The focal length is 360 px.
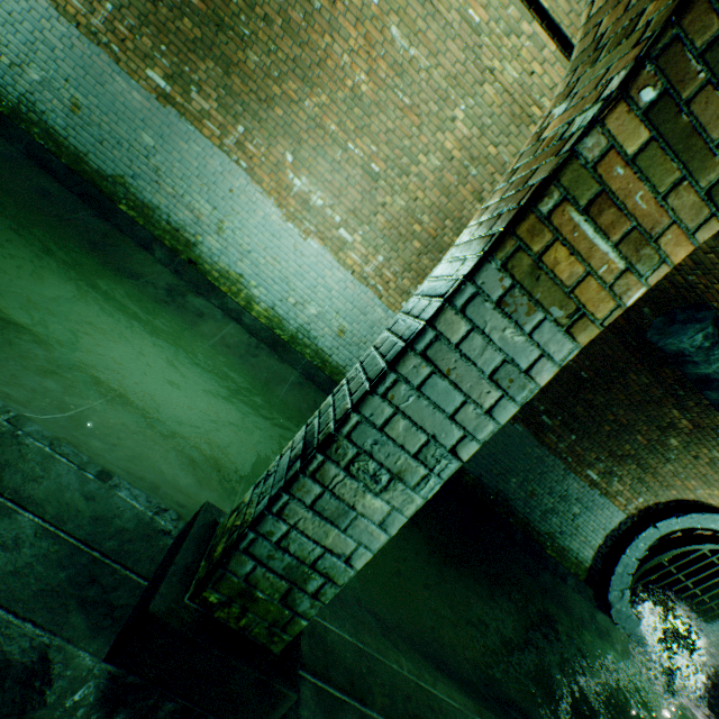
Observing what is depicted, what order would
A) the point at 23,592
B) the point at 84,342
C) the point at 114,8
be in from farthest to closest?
the point at 114,8 > the point at 84,342 > the point at 23,592

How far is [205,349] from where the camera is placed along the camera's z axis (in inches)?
193

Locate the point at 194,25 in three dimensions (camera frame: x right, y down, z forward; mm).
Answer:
(-2262, -4594, 4941)

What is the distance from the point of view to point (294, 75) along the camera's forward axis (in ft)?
16.4

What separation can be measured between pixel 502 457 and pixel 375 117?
616cm

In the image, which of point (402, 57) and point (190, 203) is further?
point (190, 203)

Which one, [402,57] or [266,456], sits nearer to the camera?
[266,456]

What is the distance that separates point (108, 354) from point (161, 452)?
1.46 metres

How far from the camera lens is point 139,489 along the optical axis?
1850 millimetres

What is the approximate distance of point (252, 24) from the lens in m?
4.81

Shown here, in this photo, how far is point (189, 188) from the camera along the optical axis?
5.49 m

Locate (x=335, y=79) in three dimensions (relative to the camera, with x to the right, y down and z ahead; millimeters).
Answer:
(-329, -3819, 4898)

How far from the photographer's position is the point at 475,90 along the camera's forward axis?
4223mm

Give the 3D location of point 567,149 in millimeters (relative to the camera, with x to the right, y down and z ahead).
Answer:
(614, -618, 1060)

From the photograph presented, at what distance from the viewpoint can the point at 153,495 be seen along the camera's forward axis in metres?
1.91

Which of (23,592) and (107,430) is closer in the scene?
(23,592)

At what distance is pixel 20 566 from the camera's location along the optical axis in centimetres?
123

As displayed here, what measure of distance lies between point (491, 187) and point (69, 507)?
556 cm

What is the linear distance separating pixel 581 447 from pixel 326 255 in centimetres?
604

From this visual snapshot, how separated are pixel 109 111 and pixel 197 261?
2326 mm

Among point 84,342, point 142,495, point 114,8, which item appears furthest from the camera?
point 114,8

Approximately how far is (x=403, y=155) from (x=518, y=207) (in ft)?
15.7

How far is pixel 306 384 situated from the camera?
5.98m
